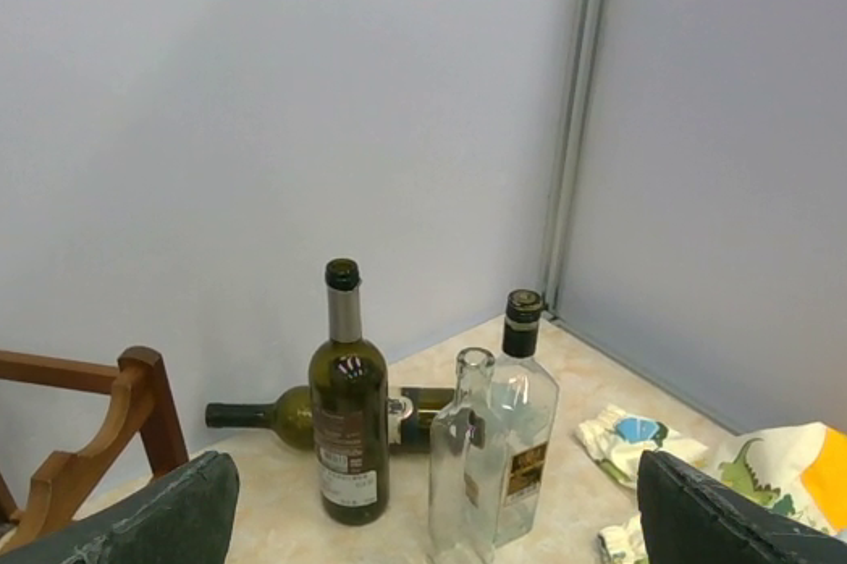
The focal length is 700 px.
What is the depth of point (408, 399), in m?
0.79
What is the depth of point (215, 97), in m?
0.65
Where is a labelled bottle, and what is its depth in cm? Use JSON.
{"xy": [349, 391], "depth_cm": 63.2}
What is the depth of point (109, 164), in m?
0.62
